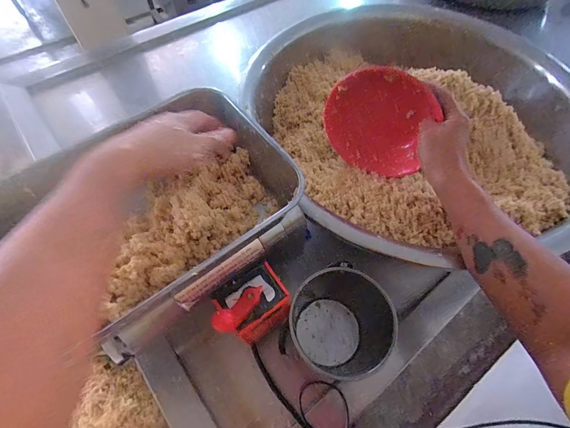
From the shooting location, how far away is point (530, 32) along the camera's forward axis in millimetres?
1307

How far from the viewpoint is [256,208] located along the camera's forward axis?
357 millimetres

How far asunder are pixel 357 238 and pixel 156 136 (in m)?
0.267

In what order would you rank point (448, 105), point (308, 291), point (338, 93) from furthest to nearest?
point (308, 291), point (338, 93), point (448, 105)

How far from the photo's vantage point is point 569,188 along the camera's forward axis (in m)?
0.475

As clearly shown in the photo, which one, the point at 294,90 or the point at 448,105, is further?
the point at 294,90

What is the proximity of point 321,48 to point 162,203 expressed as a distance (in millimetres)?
557

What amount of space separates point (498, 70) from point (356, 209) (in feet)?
1.795

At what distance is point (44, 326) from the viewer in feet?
0.557

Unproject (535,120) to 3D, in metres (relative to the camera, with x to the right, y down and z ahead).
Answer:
(0.536, -0.201, 0.652)

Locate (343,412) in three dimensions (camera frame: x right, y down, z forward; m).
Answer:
(0.085, 0.285, 0.437)

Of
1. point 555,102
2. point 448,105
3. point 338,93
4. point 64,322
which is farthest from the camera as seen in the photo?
point 555,102

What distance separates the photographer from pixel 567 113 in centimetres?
56.9

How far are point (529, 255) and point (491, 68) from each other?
0.596m

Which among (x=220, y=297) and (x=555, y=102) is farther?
(x=555, y=102)

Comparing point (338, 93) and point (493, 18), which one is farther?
point (493, 18)

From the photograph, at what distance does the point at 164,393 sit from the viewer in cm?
44.3

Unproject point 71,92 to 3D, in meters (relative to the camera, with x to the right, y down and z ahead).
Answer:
(-0.564, -0.320, 0.801)

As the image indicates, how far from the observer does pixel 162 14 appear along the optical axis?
213.4 cm

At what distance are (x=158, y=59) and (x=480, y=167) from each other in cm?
86.2

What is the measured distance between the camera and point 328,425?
1.411 ft

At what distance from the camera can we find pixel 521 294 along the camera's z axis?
31.0 centimetres

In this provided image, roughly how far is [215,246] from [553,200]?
49.1 centimetres
